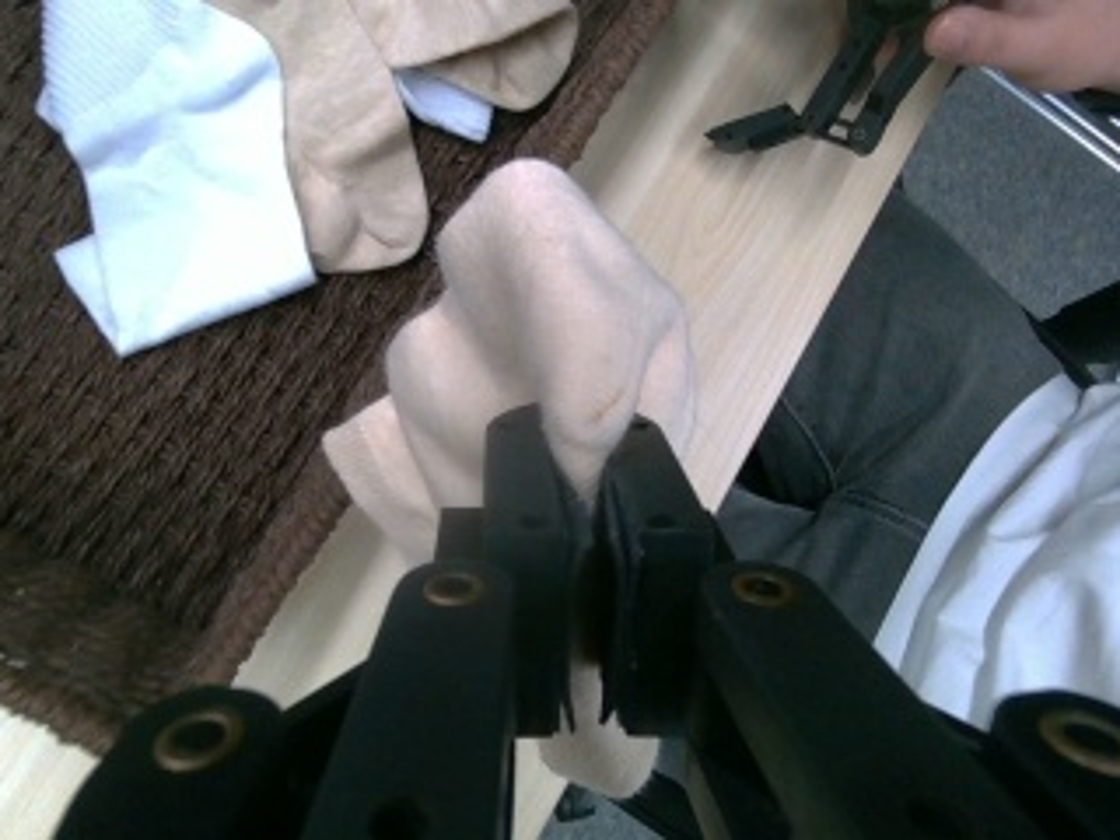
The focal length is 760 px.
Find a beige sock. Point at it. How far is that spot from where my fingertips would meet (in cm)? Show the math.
Where the fingertips would meet: at (558, 470), depth ≈ 11.4 cm
Beige sock: at (351, 152), depth ≈ 31.3 cm
Forward = object depth - fingertip depth = 31.3 - 11.4 = 19.9 cm
Right of the fingertips ≈ -6.8 cm
Down from the fingertips ≈ -11.8 cm
Total distance = √(forward² + right² + down²) = √(19.9² + (-6.8)² + (-11.8)²) = 24.1 cm
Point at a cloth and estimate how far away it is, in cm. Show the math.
Location: (162, 96)
Edge pixels: (86, 178), (283, 145)
Span in the image = √((283 - 86)² + (178 - 145)²) = 200 px
Actual span ≈ 7.8 cm
Distance from the camera = focal length × actual span / span in the image = 760 × 7.8 / 200 = 29.6 cm
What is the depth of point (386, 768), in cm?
5.1
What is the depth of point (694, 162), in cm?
36.7
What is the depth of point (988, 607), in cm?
41.7
